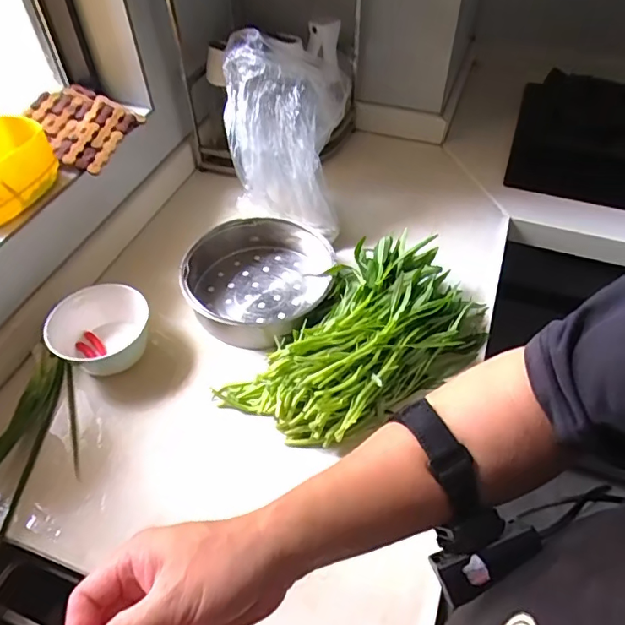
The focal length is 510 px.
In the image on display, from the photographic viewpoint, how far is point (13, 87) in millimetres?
844

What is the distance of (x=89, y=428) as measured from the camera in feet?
2.13

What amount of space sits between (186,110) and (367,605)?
78.7 centimetres

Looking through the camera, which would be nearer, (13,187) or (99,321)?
(13,187)

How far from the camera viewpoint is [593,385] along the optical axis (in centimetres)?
30.1

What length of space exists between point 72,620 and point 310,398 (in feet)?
1.07

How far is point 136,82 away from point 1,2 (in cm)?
22.2

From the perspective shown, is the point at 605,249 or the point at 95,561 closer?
the point at 95,561

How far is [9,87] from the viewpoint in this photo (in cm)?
84.2

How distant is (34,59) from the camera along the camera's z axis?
826 millimetres

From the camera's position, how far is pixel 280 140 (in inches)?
29.89

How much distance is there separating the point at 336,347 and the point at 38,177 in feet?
1.44

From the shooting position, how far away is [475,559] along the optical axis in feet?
1.07

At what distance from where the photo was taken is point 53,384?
27.14 inches

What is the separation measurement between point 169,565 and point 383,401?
0.37m

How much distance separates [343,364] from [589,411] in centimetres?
30.6

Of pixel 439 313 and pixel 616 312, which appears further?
pixel 439 313

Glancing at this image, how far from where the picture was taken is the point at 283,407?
57.5 centimetres

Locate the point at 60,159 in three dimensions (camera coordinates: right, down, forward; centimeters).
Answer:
(-35.0, -21.3, 70.7)

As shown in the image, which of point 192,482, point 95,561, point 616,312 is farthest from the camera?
point 192,482

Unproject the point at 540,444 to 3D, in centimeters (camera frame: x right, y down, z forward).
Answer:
(14.8, 8.6, 33.2)

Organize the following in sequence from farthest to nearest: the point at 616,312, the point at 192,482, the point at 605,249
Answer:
the point at 605,249
the point at 192,482
the point at 616,312

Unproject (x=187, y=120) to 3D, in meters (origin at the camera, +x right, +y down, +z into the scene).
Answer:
(-0.219, -0.335, 0.887)
